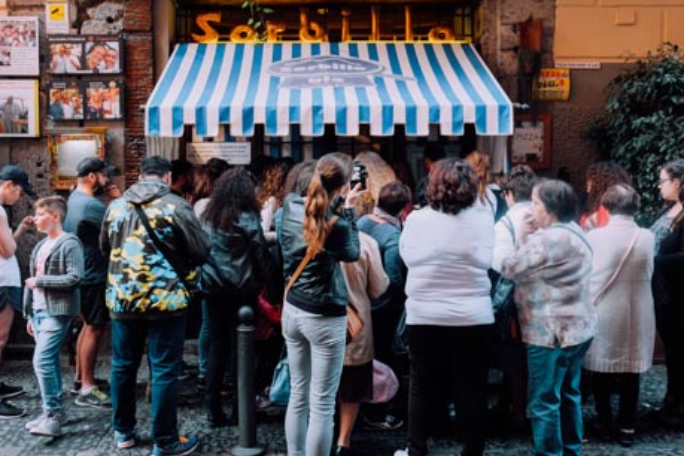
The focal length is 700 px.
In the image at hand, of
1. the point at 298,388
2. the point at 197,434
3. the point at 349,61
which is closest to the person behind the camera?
the point at 298,388

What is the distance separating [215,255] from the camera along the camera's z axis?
483 cm

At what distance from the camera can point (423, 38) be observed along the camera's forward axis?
7.59m

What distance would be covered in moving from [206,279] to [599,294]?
2.63 meters

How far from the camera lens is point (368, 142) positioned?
24.3 ft

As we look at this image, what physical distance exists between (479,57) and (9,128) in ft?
15.7

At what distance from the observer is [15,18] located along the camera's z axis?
6.82m

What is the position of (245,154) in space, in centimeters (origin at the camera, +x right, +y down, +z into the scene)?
(-104, -79, 739)

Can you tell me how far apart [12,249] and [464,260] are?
3.32 m

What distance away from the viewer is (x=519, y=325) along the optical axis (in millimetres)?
4236

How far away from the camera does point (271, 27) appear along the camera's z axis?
740cm

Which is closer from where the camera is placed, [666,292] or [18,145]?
[666,292]

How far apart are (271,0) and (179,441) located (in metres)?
4.76

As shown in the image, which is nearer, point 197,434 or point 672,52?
point 197,434

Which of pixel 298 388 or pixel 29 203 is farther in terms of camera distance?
pixel 29 203

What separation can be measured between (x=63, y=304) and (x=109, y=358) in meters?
2.12

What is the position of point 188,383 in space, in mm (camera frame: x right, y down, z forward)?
(-1300, 1315, 5901)

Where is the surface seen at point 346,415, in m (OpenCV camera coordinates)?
(0.03, 1.19, 4.48)

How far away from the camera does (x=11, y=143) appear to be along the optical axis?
22.7 ft

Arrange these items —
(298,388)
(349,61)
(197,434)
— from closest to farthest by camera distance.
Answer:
(298,388), (197,434), (349,61)

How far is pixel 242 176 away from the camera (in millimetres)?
4847

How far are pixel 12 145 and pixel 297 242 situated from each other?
4.45 metres

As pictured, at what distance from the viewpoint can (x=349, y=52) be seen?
22.9 feet
